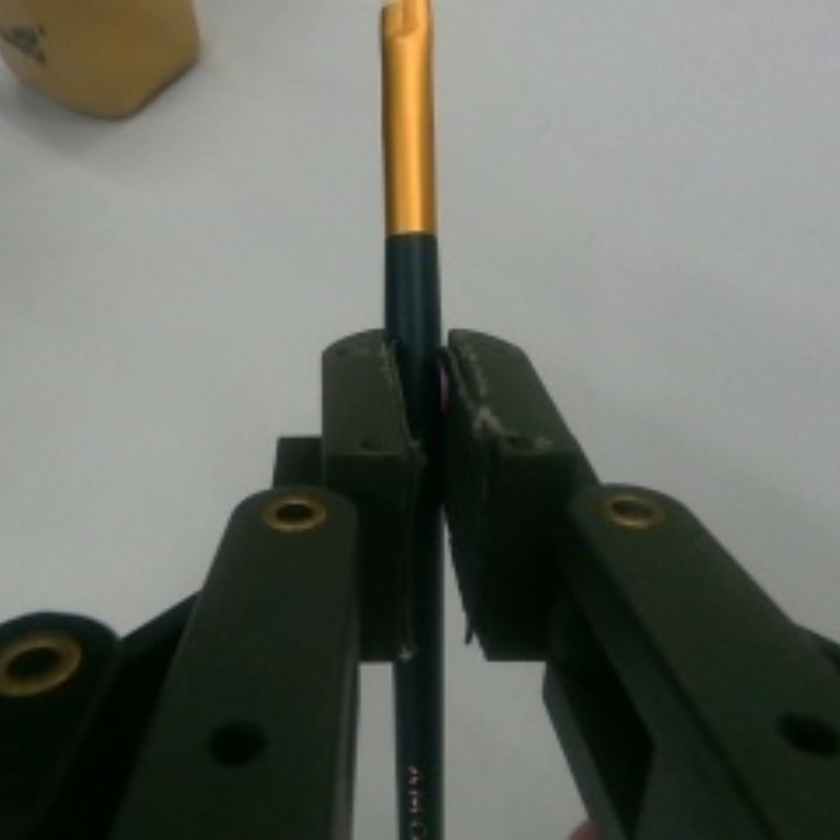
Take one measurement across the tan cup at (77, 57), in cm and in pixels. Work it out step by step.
Physical size ≈ 7.0 cm
Edge pixels: (5, 57), (194, 57)
Size in pixels = 194 - 5 = 189 px
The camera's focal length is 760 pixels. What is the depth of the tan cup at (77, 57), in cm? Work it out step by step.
Depth = focal length · physical size / size in pixels = 760 · 7.0 / 189 = 28.1 cm
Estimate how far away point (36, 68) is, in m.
0.284
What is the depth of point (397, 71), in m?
0.098
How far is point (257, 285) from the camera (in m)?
0.238
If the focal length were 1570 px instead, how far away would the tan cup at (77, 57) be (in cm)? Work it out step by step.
Depth = focal length · physical size / size in pixels = 1570 · 7.0 / 189 = 58.1 cm
